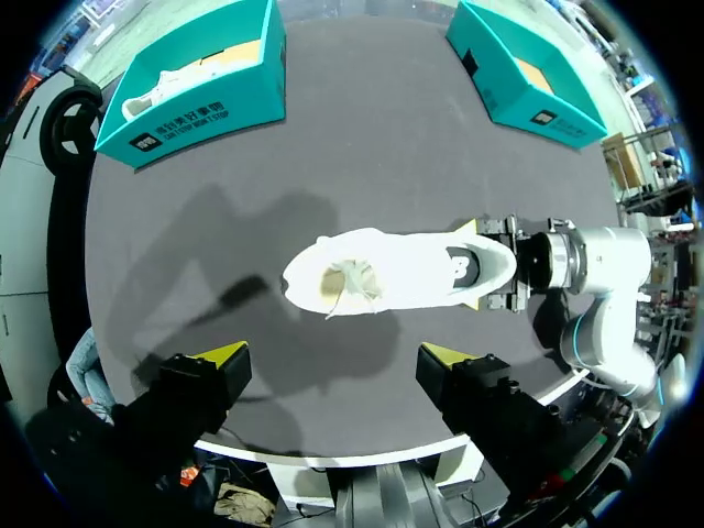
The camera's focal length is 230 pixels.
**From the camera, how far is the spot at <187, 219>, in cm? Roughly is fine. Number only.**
33

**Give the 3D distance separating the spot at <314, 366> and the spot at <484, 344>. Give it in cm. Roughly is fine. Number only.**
29

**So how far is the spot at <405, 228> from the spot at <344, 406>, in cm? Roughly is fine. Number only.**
30

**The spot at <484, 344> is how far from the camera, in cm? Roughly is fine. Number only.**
33

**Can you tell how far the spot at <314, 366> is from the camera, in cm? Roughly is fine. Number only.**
33

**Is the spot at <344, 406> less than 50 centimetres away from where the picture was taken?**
yes

